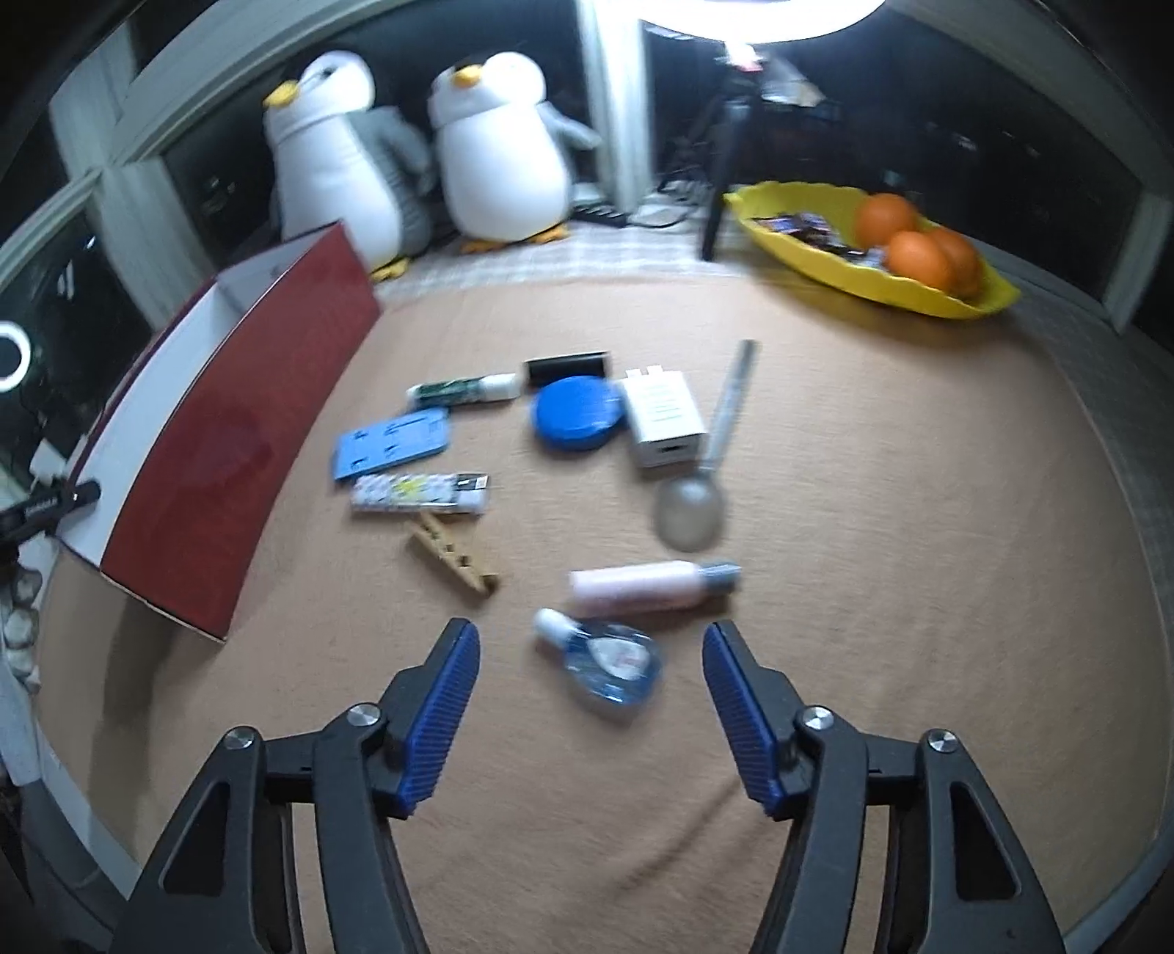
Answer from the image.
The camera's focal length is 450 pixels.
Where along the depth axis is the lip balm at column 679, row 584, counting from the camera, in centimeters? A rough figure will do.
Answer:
19 cm
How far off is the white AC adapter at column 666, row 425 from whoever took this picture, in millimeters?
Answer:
225 mm
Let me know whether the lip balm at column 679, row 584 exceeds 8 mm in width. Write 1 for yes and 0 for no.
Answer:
1
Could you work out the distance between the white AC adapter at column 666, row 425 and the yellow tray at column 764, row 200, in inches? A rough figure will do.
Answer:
12 in
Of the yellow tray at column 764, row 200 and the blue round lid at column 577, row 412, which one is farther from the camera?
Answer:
the yellow tray
